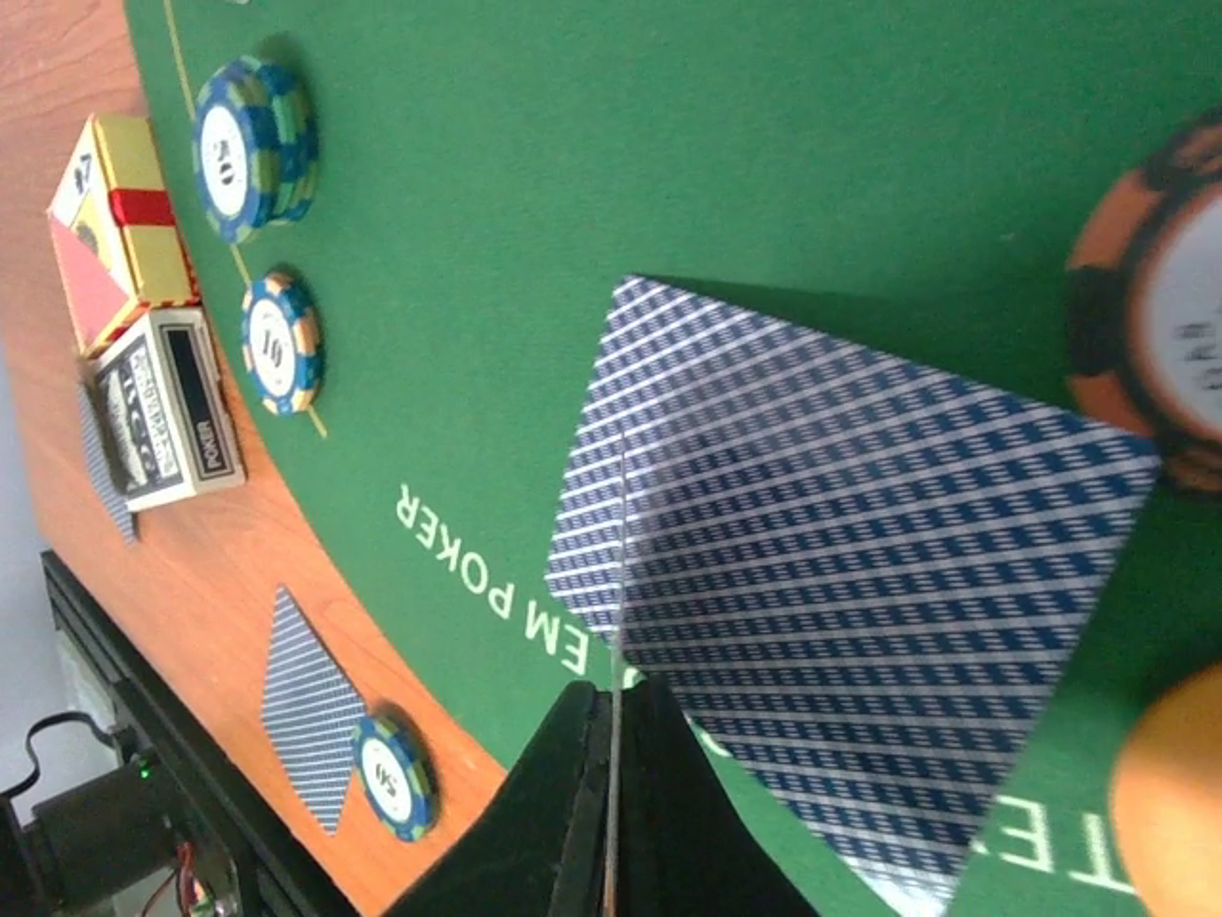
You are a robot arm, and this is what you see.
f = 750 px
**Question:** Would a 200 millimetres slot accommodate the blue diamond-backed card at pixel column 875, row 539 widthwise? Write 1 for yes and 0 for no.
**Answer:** 1

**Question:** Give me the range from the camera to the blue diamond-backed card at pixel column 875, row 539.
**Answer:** 105 millimetres

